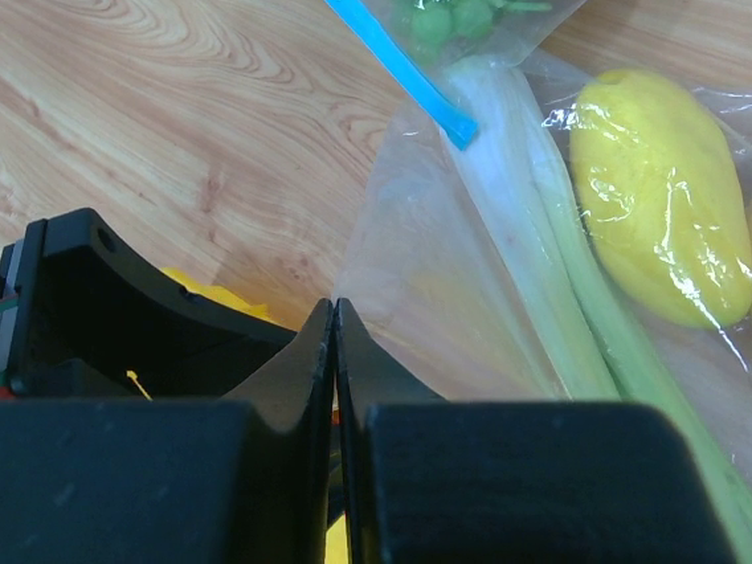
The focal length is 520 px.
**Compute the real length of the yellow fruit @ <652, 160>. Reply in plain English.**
I'd say 11.3 centimetres.

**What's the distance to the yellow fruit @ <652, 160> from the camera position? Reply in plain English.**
Maybe 20.7 centimetres.

